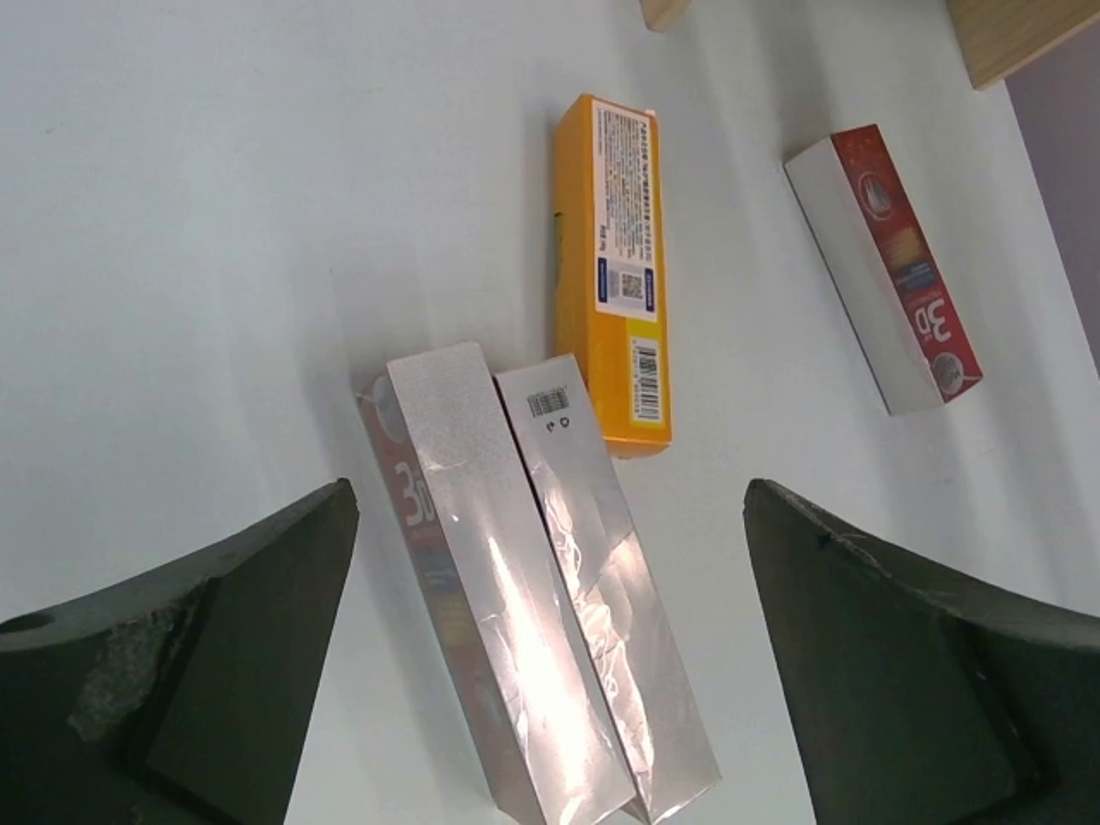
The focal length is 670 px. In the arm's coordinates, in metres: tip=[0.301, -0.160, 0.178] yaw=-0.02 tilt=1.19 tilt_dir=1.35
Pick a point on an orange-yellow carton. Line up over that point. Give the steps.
Orange-yellow carton: pixel (612, 313)
Spot straight below the gripper: (381, 549)
Error right in the image ≈ 0.097 m
Error up in the image ≈ 0.115 m
Image right, in the arm's axes = (cos(yaw), sin(yaw)) = (cos(-0.02), sin(-0.02)) = (1.000, -0.020)
Image up, in the arm's axes = (-sin(yaw), cos(yaw)) = (0.020, 1.000)
Move = error right × image right + error up × image up = 0.097 × (1.000, -0.020) + 0.115 × (0.020, 1.000) = (0.099, 0.113) m
New position = tip + move = (0.301, -0.160) + (0.099, 0.113) = (0.400, -0.047) m
Distance to move = √(0.099² + 0.113²) = 0.150 m
Lined up before the move (within 0.02 m)? 0.150 ≥ 0.02, so no
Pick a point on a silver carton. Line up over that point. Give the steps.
Silver carton: pixel (590, 525)
Spot straight below the gripper: (381, 549)
Error right in the image ≈ 0.075 m
Error up in the image ≈ 0.009 m
Image right, in the arm's axes = (cos(yaw), sin(yaw)) = (cos(-0.02), sin(-0.02)) = (1.000, -0.020)
Image up, in the arm's axes = (-sin(yaw), cos(yaw)) = (0.020, 1.000)
Move = error right × image right + error up × image up = 0.075 × (1.000, -0.020) + 0.009 × (0.020, 1.000) = (0.075, 0.007) m
New position = tip + move = (0.301, -0.160) + (0.075, 0.007) = (0.376, -0.153) m
Distance to move = √(0.075² + 0.007²) = 0.075 m
Lined up before the move (within 0.02 m)? 0.075 ≥ 0.02, so no
